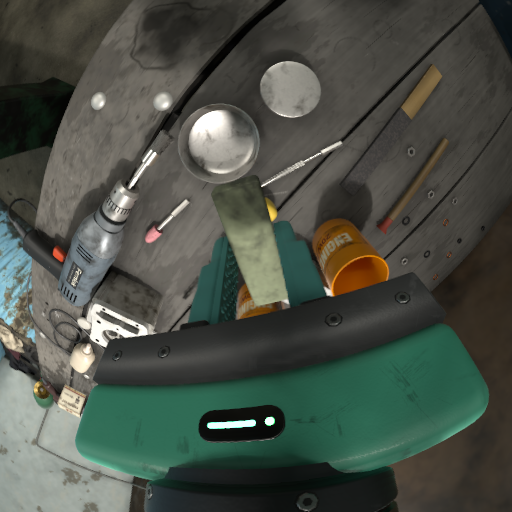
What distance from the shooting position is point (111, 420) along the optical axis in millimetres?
44

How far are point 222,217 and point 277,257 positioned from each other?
4.2cm

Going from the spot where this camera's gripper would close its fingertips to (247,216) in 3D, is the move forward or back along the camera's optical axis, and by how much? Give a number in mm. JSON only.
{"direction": "back", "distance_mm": 22}

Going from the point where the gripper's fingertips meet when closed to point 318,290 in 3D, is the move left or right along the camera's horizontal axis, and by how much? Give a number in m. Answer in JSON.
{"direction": "right", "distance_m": 0.024}

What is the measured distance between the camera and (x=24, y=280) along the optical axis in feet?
2.869

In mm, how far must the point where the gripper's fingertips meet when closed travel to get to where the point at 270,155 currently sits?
158

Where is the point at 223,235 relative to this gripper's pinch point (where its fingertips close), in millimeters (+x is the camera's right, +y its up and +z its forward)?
(-44, 19, 166)

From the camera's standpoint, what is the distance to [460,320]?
0.310 m

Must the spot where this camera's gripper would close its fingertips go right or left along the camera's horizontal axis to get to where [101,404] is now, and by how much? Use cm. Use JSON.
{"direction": "left", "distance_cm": 4.5}

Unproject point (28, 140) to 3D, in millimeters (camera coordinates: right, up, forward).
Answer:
(-1044, 530, 613)

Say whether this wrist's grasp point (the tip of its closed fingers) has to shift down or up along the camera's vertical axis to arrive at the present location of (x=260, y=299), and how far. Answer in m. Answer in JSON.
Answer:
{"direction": "down", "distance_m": 0.040}

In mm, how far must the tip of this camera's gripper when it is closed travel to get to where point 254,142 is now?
155

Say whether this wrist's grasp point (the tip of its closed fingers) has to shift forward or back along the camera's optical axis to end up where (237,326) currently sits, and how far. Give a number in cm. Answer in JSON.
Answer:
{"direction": "back", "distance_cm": 8.7}

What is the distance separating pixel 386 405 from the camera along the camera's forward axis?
34mm

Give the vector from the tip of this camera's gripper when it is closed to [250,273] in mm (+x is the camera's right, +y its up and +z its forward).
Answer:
(-3, -20, -1)

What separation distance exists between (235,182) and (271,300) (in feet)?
0.282

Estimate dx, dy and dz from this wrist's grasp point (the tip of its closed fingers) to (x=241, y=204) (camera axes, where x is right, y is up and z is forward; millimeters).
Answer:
(-7, 19, -26)

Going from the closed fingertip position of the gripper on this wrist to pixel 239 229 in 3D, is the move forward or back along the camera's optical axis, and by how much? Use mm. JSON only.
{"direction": "back", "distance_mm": 18}

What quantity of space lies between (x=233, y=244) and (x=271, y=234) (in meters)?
0.023

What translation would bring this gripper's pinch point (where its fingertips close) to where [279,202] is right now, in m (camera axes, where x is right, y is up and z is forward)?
(0.031, 0.060, 0.143)
